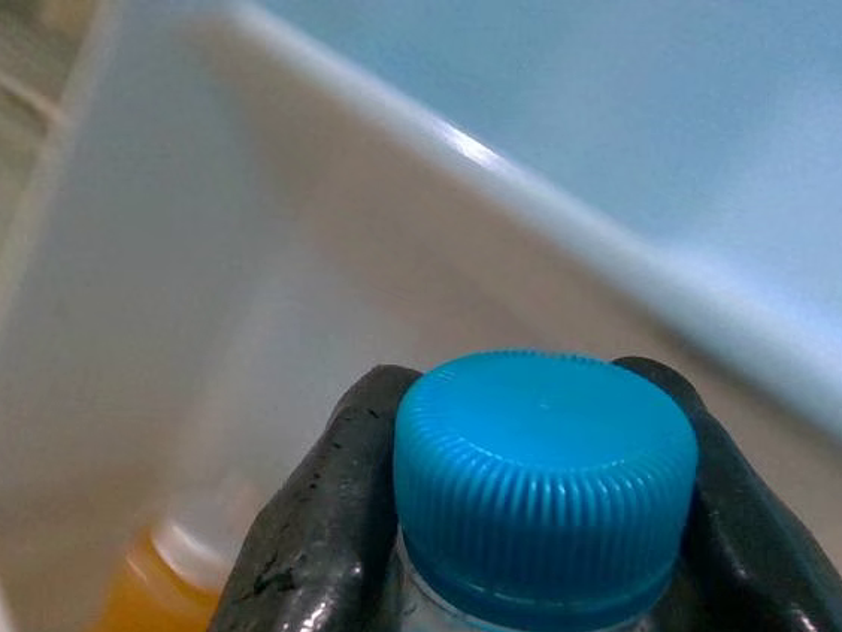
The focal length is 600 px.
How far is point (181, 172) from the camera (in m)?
0.200
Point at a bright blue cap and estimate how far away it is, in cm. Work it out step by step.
Location: (544, 466)
Edge pixels: (394, 478), (687, 506)
Size in pixels = sqrt((687 - 394)^2 + (506 - 478)^2) = 294 px
Physical size ≈ 3.0 cm
Distance = focal length * physical size / size in pixels = 600 * 3.0 / 294 = 6.1 cm
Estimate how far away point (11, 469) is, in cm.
23.2
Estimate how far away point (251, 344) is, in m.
0.228
